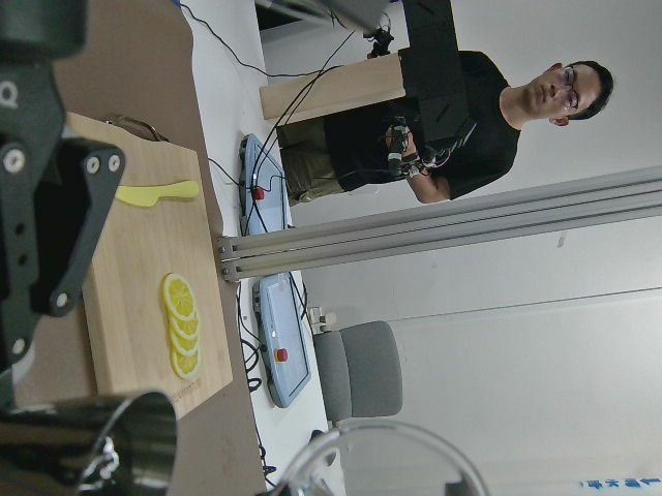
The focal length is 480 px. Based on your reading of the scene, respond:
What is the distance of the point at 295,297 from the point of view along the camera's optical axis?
1.26 meters

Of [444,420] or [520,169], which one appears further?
[444,420]

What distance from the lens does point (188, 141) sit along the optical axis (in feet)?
2.27

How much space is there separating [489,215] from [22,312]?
1.901 feet

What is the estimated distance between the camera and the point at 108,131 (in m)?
0.49

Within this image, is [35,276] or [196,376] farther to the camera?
[196,376]

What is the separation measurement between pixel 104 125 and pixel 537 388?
8.383 feet

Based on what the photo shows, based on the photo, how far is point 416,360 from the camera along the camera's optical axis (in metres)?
2.64

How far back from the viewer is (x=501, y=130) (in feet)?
5.33

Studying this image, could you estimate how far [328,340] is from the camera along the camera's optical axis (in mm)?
2226

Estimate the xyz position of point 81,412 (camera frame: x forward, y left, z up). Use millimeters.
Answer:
(132, 69, -46)

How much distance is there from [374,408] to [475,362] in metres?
0.67

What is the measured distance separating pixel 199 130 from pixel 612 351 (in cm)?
243.8

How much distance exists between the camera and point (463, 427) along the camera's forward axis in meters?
2.61

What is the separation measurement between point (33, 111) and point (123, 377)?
15.54 inches

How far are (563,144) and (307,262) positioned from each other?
2.14m

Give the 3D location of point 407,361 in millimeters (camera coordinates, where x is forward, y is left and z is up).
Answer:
(2655, -415, -638)

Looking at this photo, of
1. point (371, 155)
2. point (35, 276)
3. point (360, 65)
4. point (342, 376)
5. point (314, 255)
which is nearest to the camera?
point (35, 276)

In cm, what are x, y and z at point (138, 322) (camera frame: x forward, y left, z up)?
(49.3, 20.0, -7.9)

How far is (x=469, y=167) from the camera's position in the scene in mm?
1669

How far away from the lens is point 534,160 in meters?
2.43

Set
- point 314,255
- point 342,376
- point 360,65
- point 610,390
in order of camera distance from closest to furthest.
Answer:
point 314,255 < point 360,65 < point 342,376 < point 610,390
